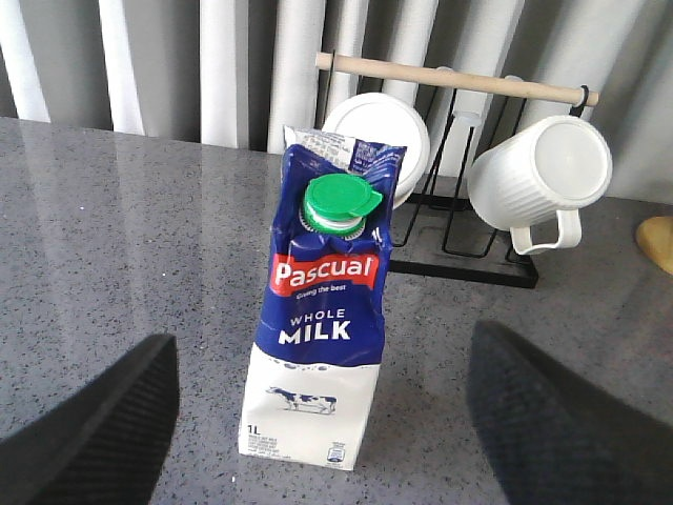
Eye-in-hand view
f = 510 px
Seen from the camera, the spot at pixel (x=252, y=438) lies at a depth of 31.7 cm.
The scene depth at the spot at pixel (x=621, y=403) is 7.6 cm.
distance from the spot at pixel (x=510, y=445) to the spot at pixel (x=244, y=21) is roughly 54.7 cm
By my estimate, the spot at pixel (x=244, y=21) is 55.4 cm from the camera.
